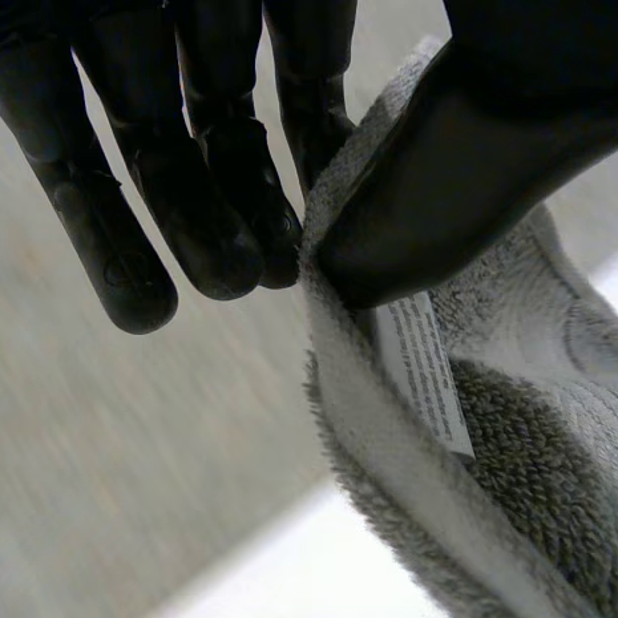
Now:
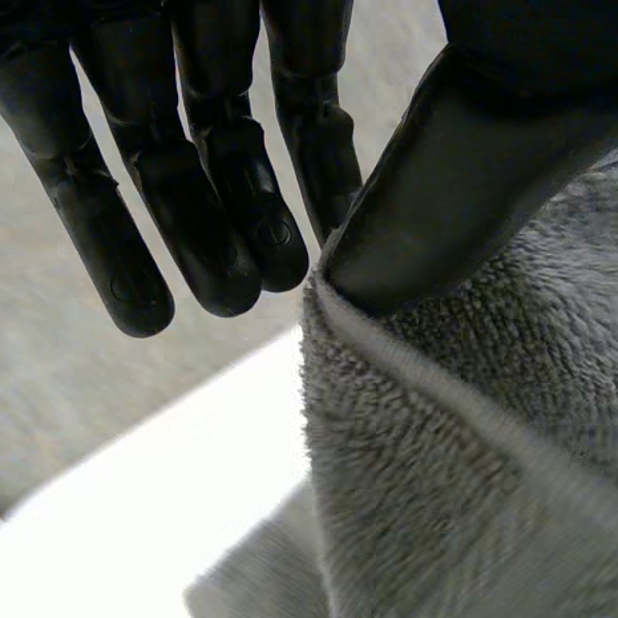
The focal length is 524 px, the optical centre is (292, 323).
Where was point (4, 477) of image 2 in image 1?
out of view
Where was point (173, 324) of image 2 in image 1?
[187, 516]
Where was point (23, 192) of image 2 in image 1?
[35, 385]
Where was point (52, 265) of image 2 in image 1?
[60, 460]
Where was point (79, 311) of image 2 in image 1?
[85, 510]
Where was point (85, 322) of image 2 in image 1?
[92, 521]
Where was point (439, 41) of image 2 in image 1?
hidden
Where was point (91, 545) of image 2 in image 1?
out of view
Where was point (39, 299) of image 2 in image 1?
[42, 500]
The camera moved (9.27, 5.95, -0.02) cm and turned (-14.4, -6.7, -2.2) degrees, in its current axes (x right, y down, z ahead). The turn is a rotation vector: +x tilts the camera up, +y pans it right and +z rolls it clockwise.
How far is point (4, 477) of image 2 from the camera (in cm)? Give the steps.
Match in image 1: out of view, so can't triangulate
Depth ≈ 64.0 cm
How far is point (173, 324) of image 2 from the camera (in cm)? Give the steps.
Match in image 1: (187, 516)
Lens distortion: small
Corrected for the turn = (187, 516) rotated by (14.4, 6.7, 2.2) degrees = (250, 372)
Parallax in x = 250 - 173 = 77 px
Pixels from centre = 250 - 292 = -42 px
Depth = (focal length * move right - pixels from centre * move ahead) / parallax = (524 * 9.27 - (-42) * (-0.02)) / 77 = (4857.48 - 0.84) / 77 = 4856.64 / 77 = 63.1 cm
